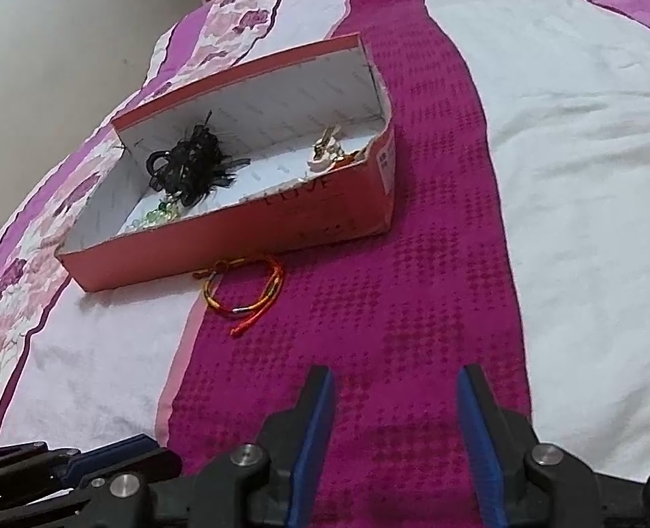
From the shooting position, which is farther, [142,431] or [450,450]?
[142,431]

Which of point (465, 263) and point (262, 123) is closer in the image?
point (465, 263)

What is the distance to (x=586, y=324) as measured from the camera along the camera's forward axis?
15.0cm

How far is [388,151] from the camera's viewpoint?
0.25 m

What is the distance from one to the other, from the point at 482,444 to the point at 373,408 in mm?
90

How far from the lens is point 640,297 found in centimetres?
14.5

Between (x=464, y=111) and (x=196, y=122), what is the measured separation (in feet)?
0.81

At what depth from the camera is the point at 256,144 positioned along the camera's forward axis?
1.286 feet

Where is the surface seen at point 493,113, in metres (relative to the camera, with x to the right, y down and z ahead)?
(0.126, -0.117, 0.289)

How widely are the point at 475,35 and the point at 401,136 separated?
262mm

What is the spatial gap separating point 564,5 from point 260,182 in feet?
1.82

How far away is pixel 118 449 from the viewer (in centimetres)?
17.3

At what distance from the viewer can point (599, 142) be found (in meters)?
0.23

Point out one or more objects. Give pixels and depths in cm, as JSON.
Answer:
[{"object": "box", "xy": [317, 217], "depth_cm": 24.2}]

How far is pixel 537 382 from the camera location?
143 millimetres

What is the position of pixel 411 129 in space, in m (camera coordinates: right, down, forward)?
(0.068, -0.110, 0.323)

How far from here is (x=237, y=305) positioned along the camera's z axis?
24.1cm

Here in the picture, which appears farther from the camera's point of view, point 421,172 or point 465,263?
point 421,172
